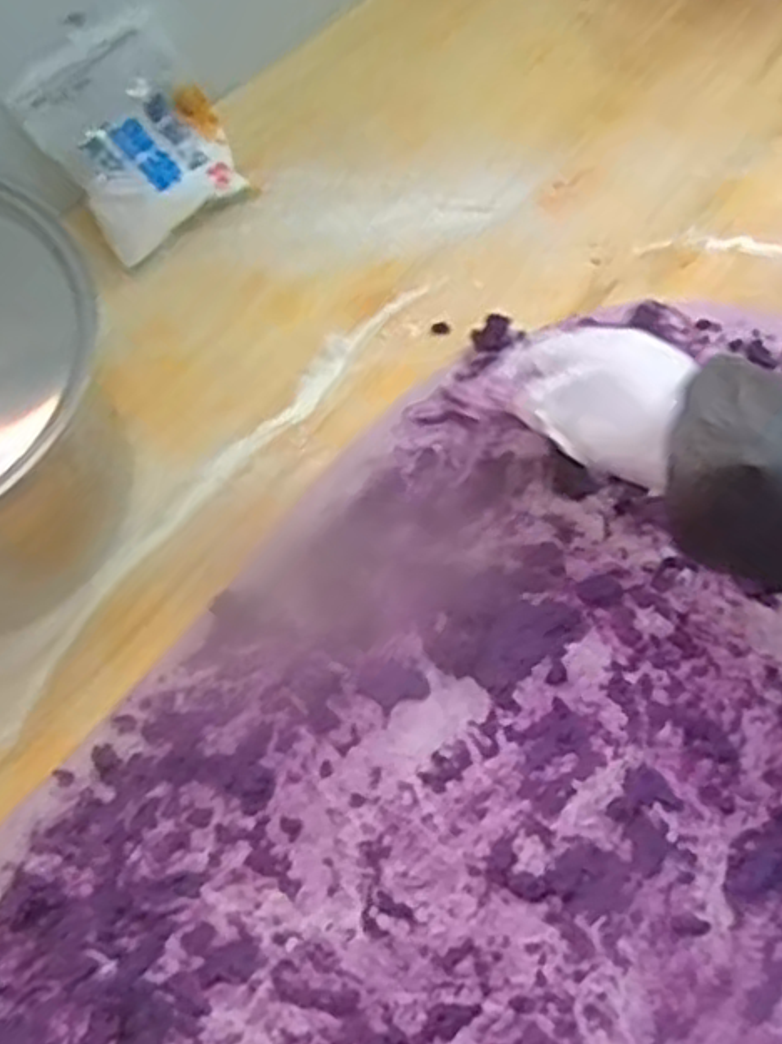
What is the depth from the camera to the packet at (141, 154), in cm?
65.0
